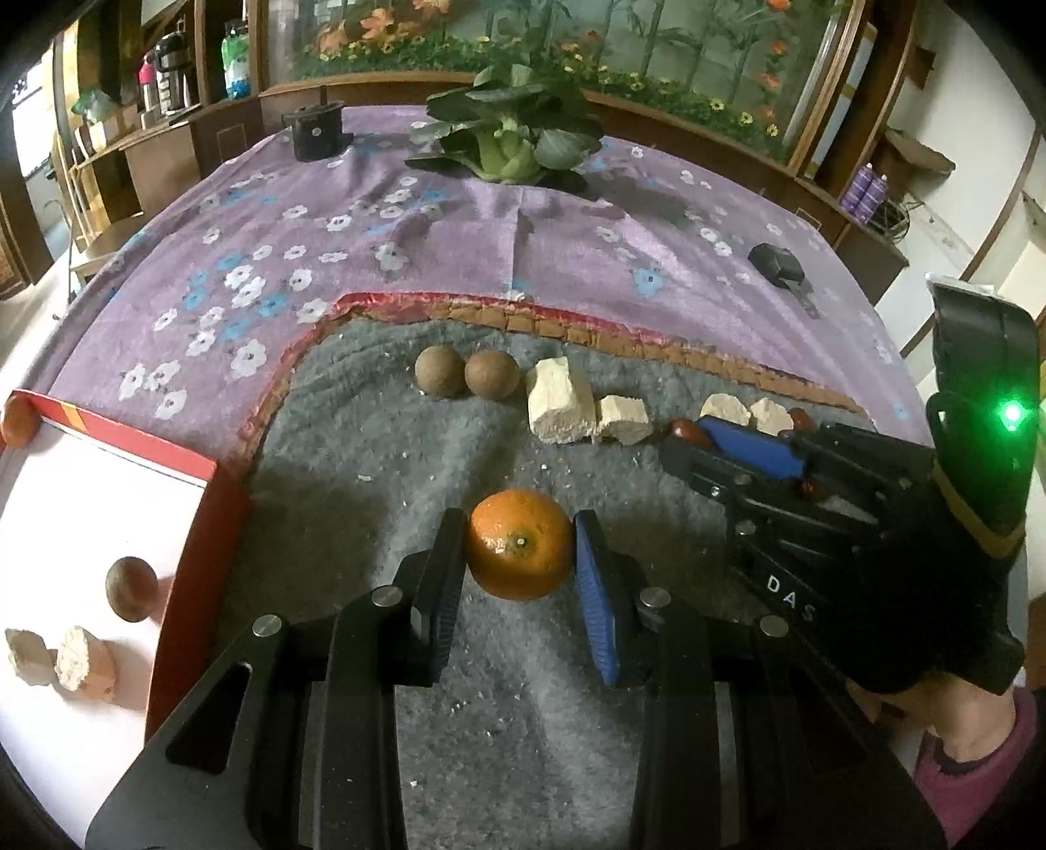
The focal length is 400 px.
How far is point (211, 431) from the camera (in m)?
0.153
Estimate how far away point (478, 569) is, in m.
0.107
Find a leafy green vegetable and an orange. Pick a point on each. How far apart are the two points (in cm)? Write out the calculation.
Leafy green vegetable: pixel (514, 128), depth ≈ 27.0 cm
Orange: pixel (521, 535), depth ≈ 10.6 cm
Gap across the image ≈ 27.8 cm
Depth gap = 27.0 - 10.6 = 16.4 cm
Distance = sqrt(gap across the image^2 + depth gap^2) = sqrt(27.8^2 + 16.4^2) = 32.3 cm
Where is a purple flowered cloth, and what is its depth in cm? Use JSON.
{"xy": [212, 257], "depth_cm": 22.3}
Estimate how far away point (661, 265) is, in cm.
28.1
